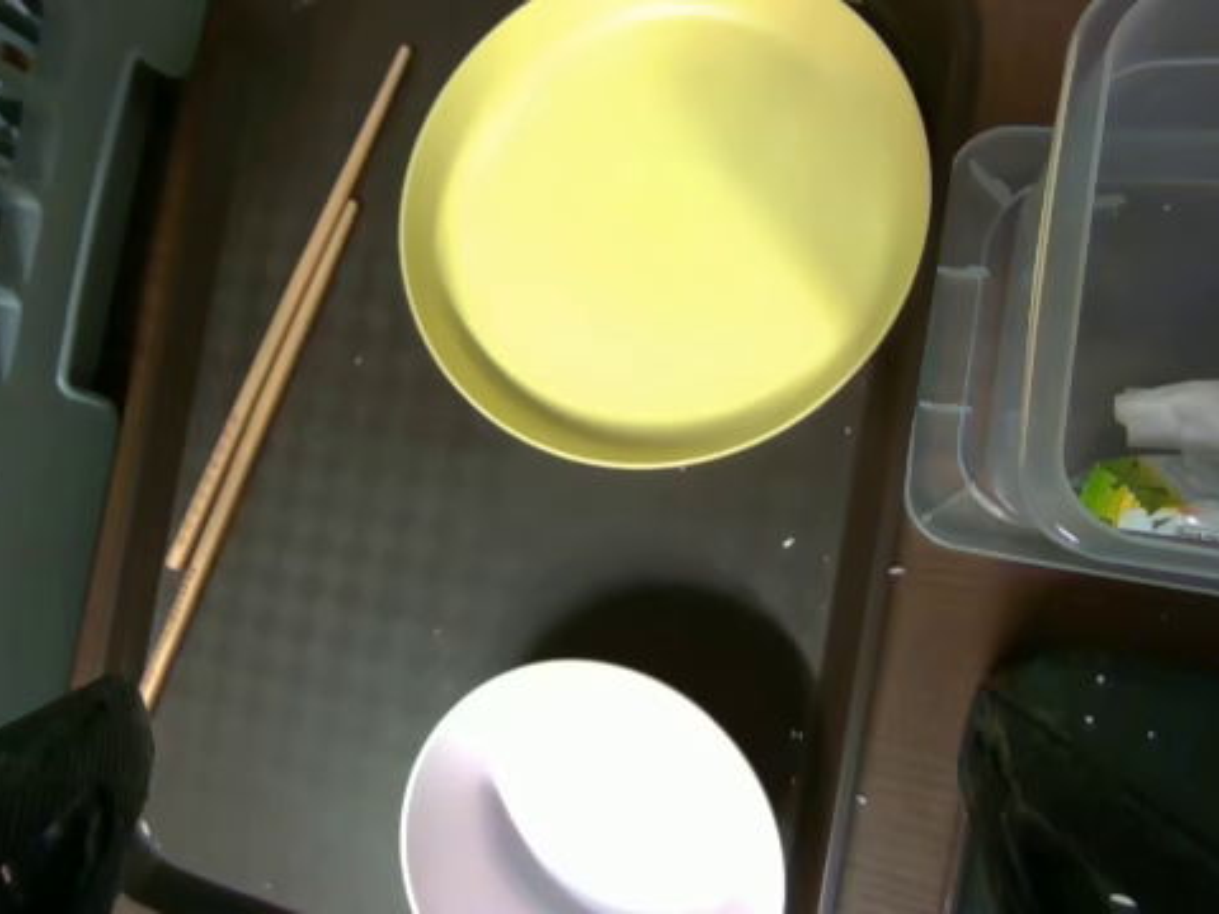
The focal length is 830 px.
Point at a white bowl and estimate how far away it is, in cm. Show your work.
Pixel: (587, 808)
Edges: (407, 787), (760, 787)
Apparent size = 760 - 407 = 353 px
Real size ~ 11.4 cm
Depth = focal length * real size / apparent size = 830 * 11.4 / 353 = 26.8 cm
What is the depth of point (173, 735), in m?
0.349
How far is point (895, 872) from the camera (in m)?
0.265
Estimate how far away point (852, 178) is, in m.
0.284
